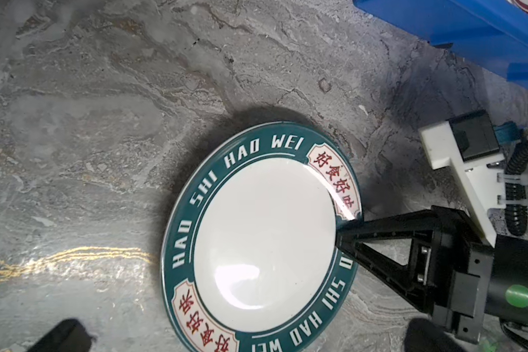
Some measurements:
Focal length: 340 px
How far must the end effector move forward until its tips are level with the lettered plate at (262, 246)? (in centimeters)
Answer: ~14.2 centimeters
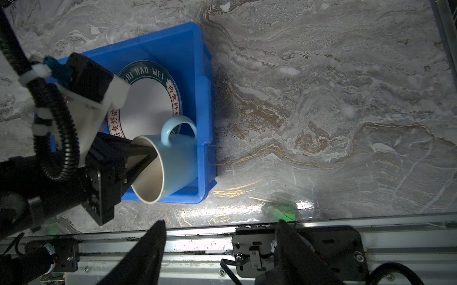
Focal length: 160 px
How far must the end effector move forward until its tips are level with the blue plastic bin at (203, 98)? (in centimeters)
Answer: ~16.3 centimeters
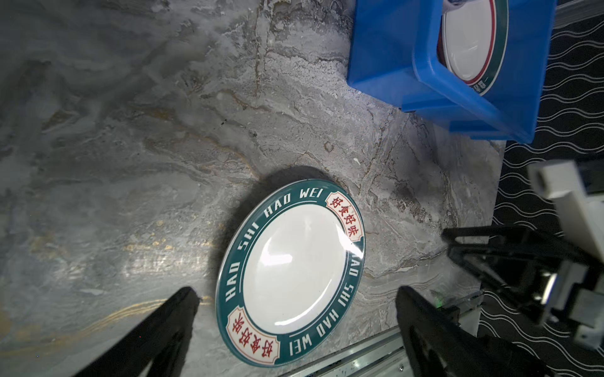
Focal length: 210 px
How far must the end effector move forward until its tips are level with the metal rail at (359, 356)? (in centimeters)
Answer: ~10.8 centimeters
